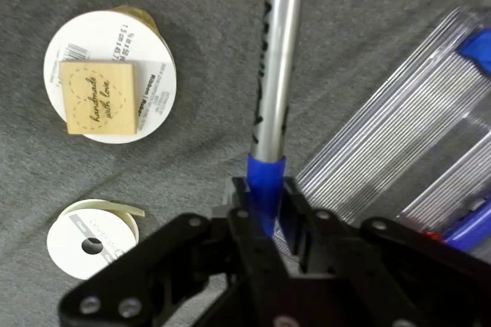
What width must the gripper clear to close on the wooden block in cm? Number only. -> 5.1
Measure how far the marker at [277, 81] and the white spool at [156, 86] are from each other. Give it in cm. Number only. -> 14.3
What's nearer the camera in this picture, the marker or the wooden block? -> marker
